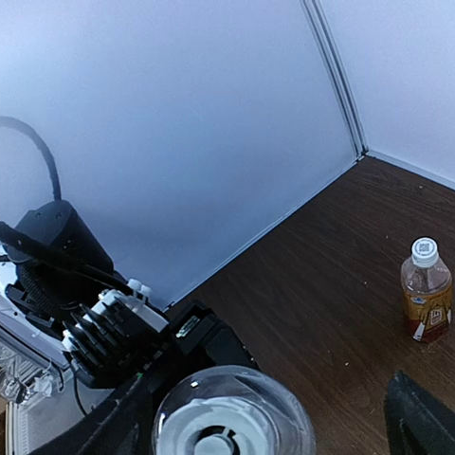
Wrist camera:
(1) If the photo were flipped vertically, which side would the white cap located at (426, 256) be on, right or left?
Solution: right
(2) Which side of the white cap located at (426, 256) would you tap to send it toward the middle of the picture, left or right?
Solution: right
